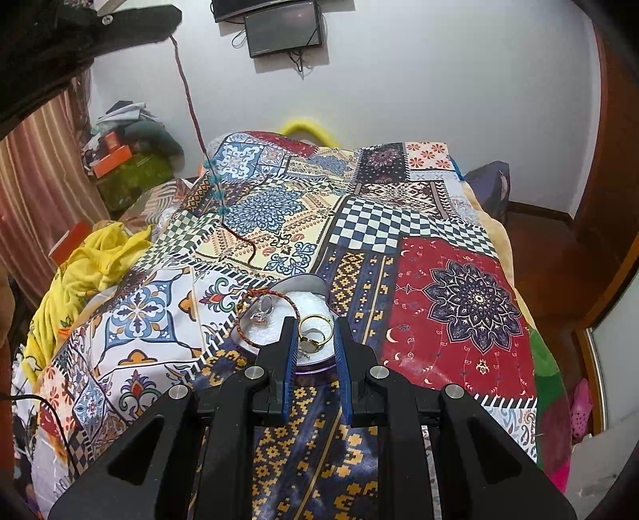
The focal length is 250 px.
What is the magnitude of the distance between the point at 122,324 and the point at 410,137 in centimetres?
144.0

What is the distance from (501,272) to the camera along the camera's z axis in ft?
0.817

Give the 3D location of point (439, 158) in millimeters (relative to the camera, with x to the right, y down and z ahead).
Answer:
(352, -288, 564)

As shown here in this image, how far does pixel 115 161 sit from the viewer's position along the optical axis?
1.064 metres

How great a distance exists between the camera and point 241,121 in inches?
50.16

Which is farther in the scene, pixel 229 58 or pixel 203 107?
pixel 203 107

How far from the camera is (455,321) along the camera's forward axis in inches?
7.59

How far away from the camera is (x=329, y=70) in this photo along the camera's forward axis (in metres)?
0.994

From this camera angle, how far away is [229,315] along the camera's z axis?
0.249 metres

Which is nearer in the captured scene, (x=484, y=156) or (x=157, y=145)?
(x=484, y=156)

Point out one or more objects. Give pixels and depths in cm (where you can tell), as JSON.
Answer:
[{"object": "red beaded necklace", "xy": [195, 120]}, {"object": "yellow garment", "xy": [92, 264]}, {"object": "smaller silver ring", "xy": [313, 333]}, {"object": "red-and-gold braided bracelet", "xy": [265, 315]}, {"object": "heart-shaped purple jewelry dish", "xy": [315, 367], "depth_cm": 16.3}]

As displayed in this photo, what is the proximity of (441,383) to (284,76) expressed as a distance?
1447 millimetres

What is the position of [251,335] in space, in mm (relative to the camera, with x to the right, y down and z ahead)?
(-51, 61, 200)

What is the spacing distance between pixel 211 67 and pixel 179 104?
340 mm

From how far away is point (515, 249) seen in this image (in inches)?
40.56

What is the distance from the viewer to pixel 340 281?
260mm

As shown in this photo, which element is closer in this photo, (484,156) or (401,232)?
(401,232)

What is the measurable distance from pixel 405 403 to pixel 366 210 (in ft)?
1.017
